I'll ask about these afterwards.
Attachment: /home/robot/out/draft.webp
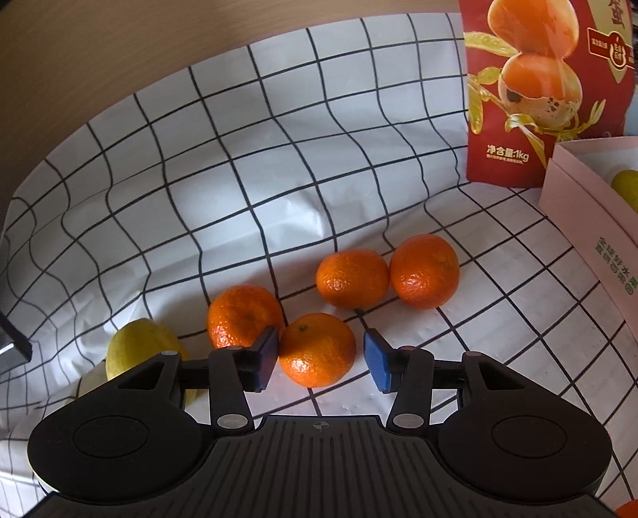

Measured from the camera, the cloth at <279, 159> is 19.5 centimeters away.
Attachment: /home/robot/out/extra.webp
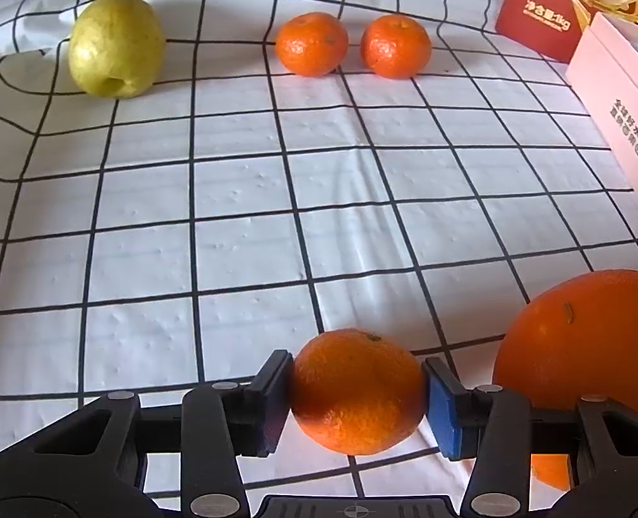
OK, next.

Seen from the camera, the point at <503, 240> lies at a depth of 21.9 centimeters.
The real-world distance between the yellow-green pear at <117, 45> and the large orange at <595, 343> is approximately 25.4 centimeters.
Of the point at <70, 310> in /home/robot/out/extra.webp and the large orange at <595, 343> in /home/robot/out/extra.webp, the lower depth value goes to the large orange at <595, 343> in /home/robot/out/extra.webp.
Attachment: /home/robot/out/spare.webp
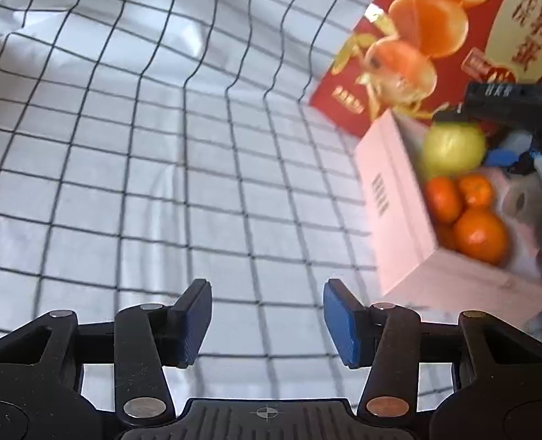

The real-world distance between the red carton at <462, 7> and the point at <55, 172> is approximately 41.2 centimeters.
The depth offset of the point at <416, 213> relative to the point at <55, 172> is 5.7 centimeters.
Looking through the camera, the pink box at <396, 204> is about 34.7 centimeters away.
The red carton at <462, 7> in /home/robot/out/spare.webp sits 35.8 centimeters from the camera.
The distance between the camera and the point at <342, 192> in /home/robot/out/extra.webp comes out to 22.7 centimeters.
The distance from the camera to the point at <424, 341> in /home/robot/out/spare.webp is 9.2 centimeters.
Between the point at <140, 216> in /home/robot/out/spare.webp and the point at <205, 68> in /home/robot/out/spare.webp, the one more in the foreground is the point at <140, 216> in /home/robot/out/spare.webp.
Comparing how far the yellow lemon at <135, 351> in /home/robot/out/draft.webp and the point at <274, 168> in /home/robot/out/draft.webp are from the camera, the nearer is the yellow lemon at <135, 351> in /home/robot/out/draft.webp.
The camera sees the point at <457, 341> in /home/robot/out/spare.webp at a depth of 8.9 centimeters.
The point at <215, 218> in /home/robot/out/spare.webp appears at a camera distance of 30.6 centimeters.
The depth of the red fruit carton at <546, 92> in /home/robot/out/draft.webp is 16.0 centimeters.
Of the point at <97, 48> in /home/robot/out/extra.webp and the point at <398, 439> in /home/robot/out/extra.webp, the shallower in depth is the point at <398, 439> in /home/robot/out/extra.webp.
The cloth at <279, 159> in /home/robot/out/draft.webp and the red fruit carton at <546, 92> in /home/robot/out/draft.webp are 22.7 centimeters apart.
